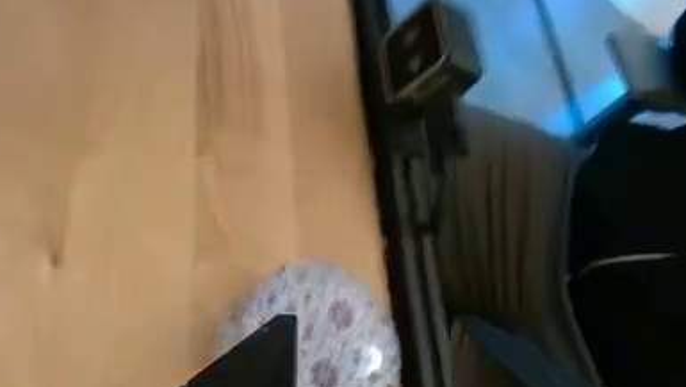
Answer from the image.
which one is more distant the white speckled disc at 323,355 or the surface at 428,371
The surface at 428,371.
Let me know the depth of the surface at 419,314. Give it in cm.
27.4 cm, roughly.
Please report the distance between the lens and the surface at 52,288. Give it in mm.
The camera is 189 mm from the surface at 52,288.
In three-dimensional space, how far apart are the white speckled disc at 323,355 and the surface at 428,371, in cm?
They're about 9.2 cm apart.
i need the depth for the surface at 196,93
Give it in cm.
Looks like 26.2 cm.
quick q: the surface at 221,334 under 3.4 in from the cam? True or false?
false
